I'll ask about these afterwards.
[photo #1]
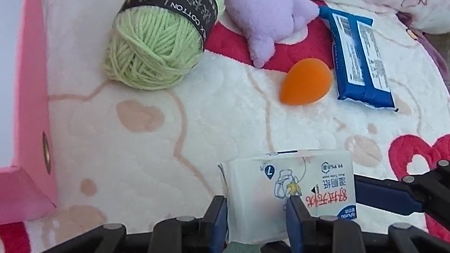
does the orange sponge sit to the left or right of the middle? right
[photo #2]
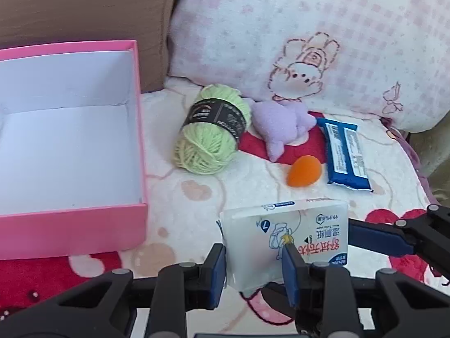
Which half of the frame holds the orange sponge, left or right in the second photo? right
